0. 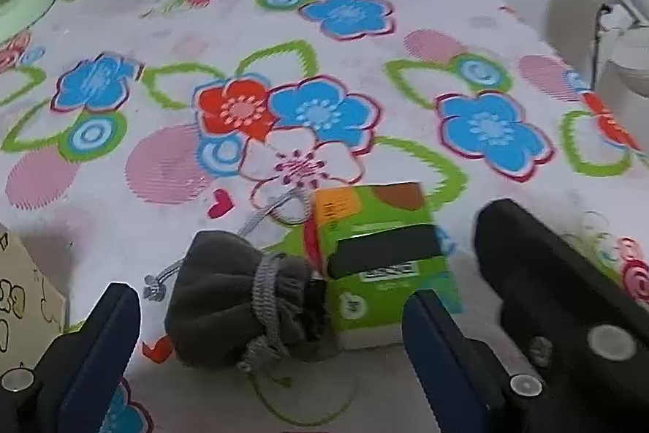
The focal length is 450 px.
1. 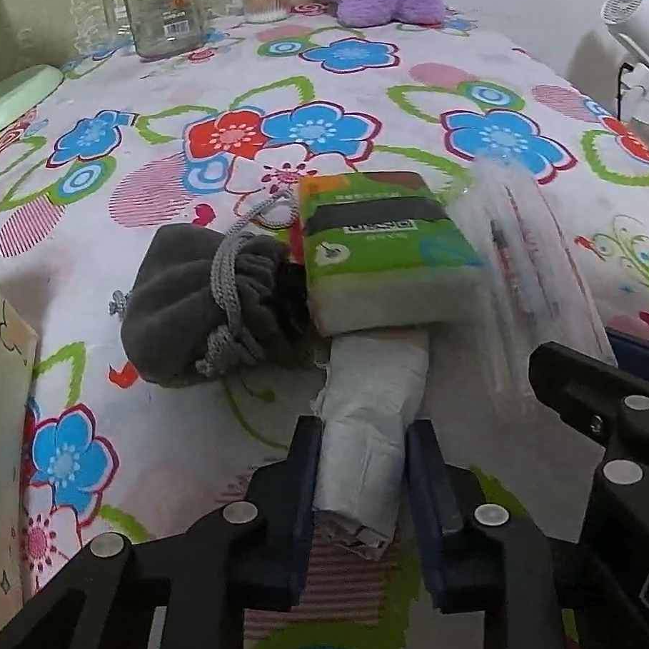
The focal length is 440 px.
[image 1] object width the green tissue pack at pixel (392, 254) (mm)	52
